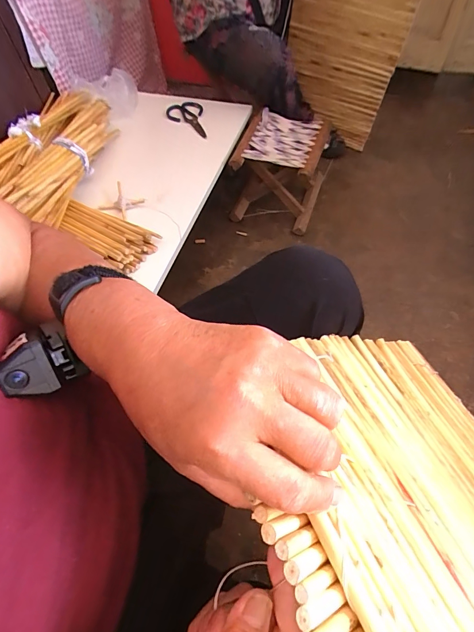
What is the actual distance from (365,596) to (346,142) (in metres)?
1.305

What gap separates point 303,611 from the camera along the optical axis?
14.1 centimetres

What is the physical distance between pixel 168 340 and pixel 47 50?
4.143 ft

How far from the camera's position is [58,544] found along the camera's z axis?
0.605ft

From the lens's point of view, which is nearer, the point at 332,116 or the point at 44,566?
the point at 44,566

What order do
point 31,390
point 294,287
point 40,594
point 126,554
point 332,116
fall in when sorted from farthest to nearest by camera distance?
point 332,116, point 294,287, point 126,554, point 31,390, point 40,594

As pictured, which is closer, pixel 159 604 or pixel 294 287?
pixel 159 604

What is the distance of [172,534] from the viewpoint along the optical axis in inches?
11.21

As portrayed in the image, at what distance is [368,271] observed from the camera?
0.926 meters

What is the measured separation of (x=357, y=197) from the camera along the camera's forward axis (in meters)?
1.095

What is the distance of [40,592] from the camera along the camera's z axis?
0.169m

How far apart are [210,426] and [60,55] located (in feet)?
4.584

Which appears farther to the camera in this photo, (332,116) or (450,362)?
(332,116)

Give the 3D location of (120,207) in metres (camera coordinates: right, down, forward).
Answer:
(-0.252, -0.235, 0.784)

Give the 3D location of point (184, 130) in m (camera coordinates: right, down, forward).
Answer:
(-0.142, -0.518, 1.008)

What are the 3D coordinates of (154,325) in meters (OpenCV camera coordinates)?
(-0.045, 0.006, 0.191)

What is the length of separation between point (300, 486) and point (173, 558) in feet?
0.660

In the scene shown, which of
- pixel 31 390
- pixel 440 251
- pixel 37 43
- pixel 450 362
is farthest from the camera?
pixel 37 43

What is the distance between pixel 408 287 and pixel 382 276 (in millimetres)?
73

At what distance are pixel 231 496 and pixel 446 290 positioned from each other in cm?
89.2

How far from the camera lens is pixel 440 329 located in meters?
0.803

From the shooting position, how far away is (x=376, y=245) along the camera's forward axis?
3.197 feet

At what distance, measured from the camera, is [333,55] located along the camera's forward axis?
106.4 cm
